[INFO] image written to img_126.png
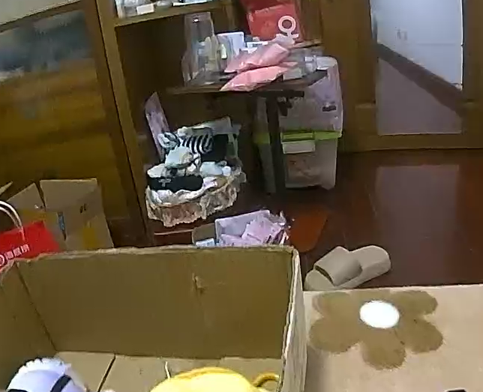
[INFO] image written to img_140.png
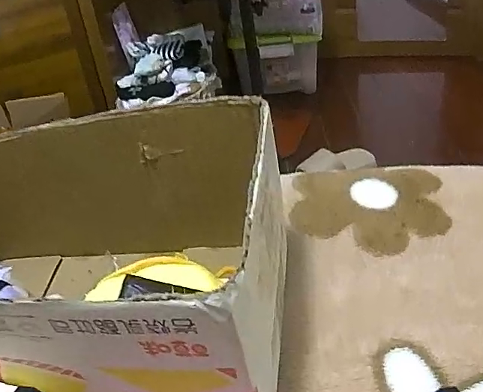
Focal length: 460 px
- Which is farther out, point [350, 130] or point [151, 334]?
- Point [350, 130]
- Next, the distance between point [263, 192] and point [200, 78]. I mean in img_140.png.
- 1.14 metres
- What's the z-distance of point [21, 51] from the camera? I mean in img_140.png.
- 1.29 metres
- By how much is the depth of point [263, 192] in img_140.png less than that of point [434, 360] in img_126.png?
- 0.14 metres
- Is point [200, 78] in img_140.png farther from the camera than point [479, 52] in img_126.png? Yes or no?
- No
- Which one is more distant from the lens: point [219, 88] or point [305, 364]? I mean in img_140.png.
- Point [219, 88]
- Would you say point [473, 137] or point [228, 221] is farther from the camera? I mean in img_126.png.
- Point [473, 137]
